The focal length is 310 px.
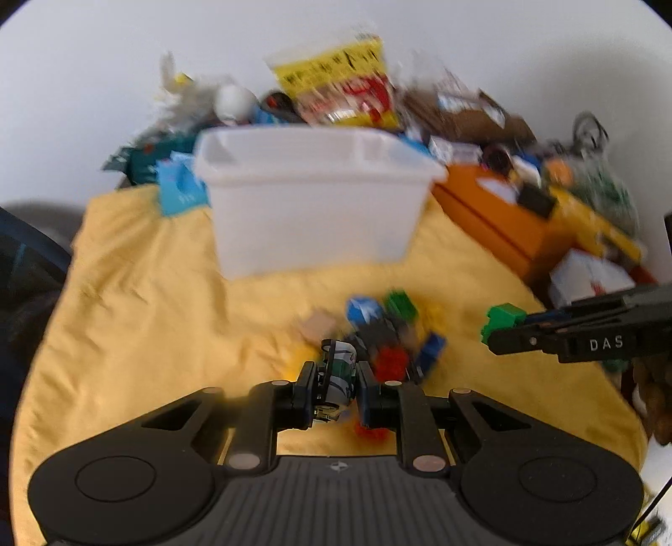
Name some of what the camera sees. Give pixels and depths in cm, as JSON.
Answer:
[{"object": "yellow cloth", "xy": [146, 319], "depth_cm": 27.1}, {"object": "white bin", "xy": [310, 210], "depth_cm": 30.7}, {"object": "small dark green toy car", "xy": [339, 372], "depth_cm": 13.7}]

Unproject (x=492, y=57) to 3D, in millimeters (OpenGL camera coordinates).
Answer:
(481, 742, -653)

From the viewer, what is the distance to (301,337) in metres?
0.271

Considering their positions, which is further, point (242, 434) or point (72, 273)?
point (72, 273)

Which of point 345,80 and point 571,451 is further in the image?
point 345,80

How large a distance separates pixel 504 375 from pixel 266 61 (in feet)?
2.555

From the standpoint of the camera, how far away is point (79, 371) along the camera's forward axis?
0.695ft

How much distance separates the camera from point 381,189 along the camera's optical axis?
312mm

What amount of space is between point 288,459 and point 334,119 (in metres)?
0.665

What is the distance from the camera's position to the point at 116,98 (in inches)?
19.40

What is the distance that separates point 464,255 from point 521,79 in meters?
0.778

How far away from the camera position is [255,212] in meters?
0.289

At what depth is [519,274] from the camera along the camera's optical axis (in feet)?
1.366

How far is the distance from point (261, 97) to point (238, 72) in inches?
3.56

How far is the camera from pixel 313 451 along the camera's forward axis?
8.37 inches

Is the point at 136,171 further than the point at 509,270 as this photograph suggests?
Yes

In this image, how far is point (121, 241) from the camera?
33.8 cm

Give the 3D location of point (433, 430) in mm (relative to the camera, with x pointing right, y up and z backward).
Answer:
(25, -34, -72)
